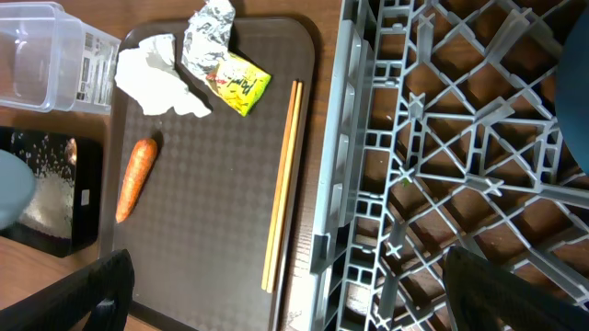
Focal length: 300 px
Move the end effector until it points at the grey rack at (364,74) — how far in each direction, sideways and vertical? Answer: 0.064 m right; 0.034 m up
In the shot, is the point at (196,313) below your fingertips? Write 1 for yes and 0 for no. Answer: 1
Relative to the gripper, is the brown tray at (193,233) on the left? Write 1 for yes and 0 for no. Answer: 1
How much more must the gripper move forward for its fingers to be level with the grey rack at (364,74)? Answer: about 0.203 m
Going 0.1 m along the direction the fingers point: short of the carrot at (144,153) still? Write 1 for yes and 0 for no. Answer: 1
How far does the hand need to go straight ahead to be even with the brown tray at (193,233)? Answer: about 0.241 m
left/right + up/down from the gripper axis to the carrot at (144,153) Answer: 0.195 m left; 0.078 m down
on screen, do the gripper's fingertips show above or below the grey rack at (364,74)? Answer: below
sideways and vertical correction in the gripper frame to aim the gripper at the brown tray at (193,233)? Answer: 0.129 m left; 0.172 m down
